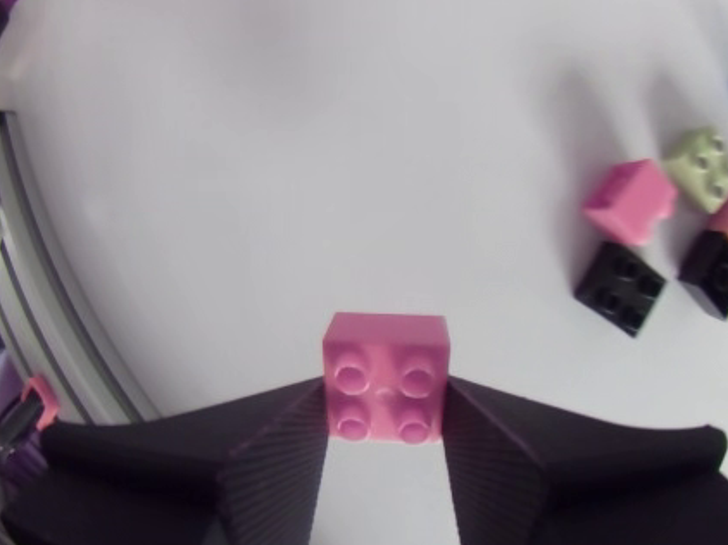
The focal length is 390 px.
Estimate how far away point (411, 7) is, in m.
0.155
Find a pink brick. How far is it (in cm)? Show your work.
Pixel: (389, 376)
Edge pixels: (382, 441), (387, 315)
Apparent size = sqrt((387 - 382)^2 + (441 - 315)^2) = 126 px
True size: about 3.3 cm
Distance = focal length * true size / apparent size = 390 * 3.3 / 126 = 10.2 cm
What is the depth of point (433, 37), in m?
0.157
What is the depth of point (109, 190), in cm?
18.6
